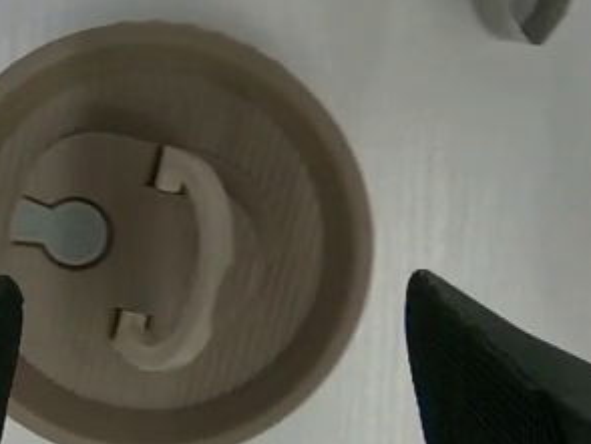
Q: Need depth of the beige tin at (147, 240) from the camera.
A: 19.8 cm
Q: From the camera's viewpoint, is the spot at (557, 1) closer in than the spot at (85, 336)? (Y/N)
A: N
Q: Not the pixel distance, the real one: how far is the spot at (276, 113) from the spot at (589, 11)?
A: 12.7 cm
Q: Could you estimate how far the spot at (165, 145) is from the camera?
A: 19.6 cm
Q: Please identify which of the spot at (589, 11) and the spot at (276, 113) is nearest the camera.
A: the spot at (276, 113)
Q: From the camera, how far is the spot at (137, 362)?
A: 20.6 cm
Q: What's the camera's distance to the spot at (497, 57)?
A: 26.3 cm
